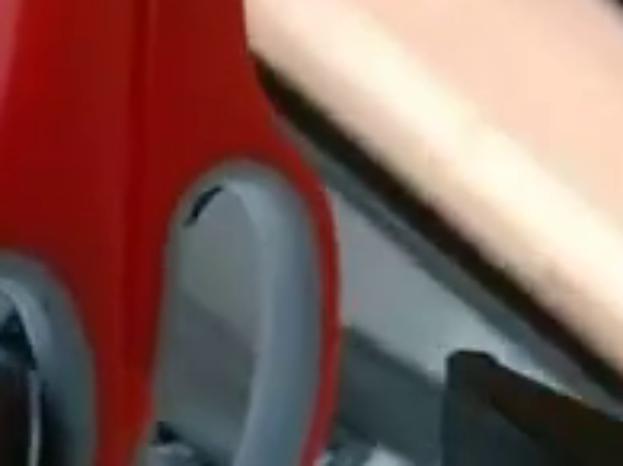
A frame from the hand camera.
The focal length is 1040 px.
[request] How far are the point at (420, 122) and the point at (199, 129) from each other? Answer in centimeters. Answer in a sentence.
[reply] The distance is about 35.6 cm.
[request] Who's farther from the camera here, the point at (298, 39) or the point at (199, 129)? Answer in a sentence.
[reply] I think the point at (298, 39).
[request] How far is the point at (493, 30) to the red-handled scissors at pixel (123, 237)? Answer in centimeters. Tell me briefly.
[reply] roughly 31.8 cm
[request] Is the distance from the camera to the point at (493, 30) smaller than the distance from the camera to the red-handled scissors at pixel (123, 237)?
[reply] nope
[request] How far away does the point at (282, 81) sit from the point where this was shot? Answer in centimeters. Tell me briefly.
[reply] Looks like 48.9 cm.
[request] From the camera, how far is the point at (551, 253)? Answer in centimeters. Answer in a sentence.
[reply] Its depth is about 48.4 cm.
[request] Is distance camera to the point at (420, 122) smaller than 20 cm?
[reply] nope
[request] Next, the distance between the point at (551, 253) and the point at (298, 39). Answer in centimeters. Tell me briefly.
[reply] About 14.7 cm.
